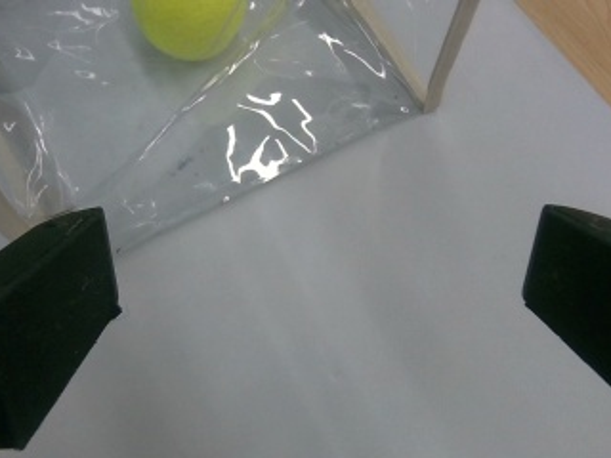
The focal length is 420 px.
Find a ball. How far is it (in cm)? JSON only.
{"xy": [189, 23], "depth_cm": 23.0}
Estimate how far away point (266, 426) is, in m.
0.209
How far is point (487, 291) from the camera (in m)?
0.234
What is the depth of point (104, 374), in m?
0.212
